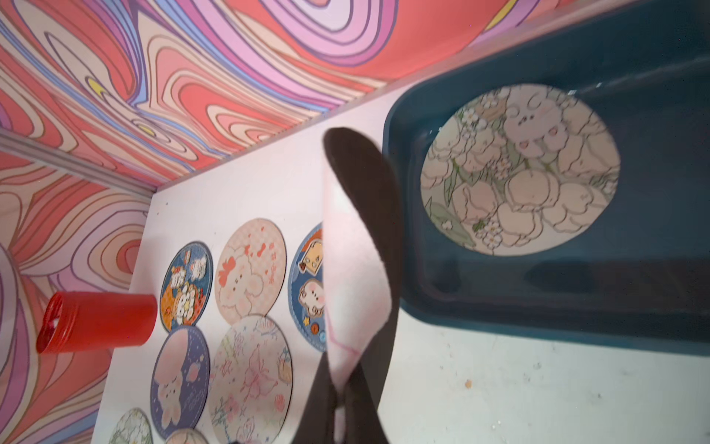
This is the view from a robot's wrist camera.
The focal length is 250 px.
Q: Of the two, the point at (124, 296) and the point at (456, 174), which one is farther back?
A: point at (124, 296)
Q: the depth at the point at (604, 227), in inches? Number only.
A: 9.0
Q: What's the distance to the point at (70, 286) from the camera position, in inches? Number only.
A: 24.1
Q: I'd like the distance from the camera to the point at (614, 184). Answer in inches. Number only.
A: 9.0
